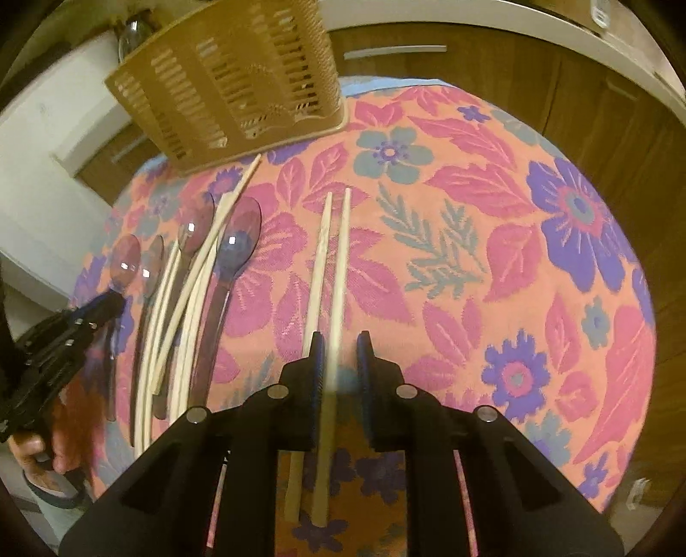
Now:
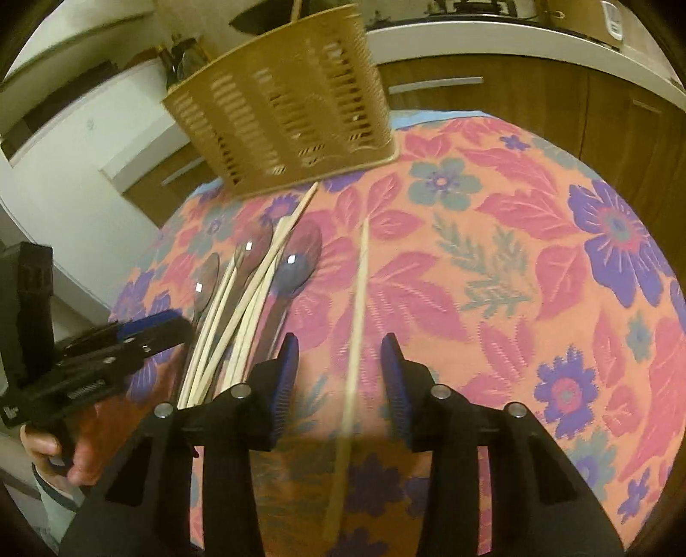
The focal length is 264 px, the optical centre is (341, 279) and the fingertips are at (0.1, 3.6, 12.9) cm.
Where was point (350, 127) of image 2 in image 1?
[298, 95]
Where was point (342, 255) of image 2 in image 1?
[284, 232]
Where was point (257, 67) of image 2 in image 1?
[202, 37]
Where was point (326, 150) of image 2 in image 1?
[271, 120]
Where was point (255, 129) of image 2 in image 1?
[197, 103]
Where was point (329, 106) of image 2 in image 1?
[274, 75]
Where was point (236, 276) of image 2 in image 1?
[180, 258]
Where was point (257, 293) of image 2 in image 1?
[201, 275]
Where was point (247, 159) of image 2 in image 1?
[190, 133]
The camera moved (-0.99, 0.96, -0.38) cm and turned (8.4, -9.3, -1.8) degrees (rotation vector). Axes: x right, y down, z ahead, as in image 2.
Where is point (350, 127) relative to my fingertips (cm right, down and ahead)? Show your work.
Match in image 1: (298, 95)
Lens distortion: too large to triangulate
Estimated depth ≈ 19.0 cm
Right of the camera ≈ 0.7 cm
Down from the camera ≈ -12.5 cm
From the fingertips = (right, down, depth) - fingertips = (0.7, -12.5, 19.0) - (0.1, 3.6, 12.9) = (0.6, -16.1, 6.1) cm
Between the fingers? no
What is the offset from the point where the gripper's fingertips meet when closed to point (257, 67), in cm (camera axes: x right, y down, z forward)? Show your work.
Match in image 1: (202, 37)
Lens distortion: too large to triangulate
Estimated depth ≈ 13.9 cm
Right of the camera ≈ -6.2 cm
Down from the camera ≈ -15.6 cm
From the fingertips = (right, down, depth) - fingertips = (-6.2, -15.6, 13.9) - (0.1, 3.6, 12.9) = (-6.3, -19.2, 1.0) cm
Between the fingers? no
